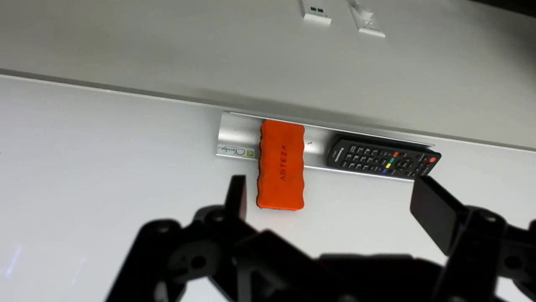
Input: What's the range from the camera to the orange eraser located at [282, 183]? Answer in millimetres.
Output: Approximately 369 millimetres
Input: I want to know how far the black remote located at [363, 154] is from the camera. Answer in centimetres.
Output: Approximately 42 centimetres
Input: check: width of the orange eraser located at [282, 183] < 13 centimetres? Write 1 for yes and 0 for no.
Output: 1
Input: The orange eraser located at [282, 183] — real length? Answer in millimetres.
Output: Approximately 110 millimetres
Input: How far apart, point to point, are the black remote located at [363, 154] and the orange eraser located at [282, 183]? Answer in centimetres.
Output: Approximately 13 centimetres
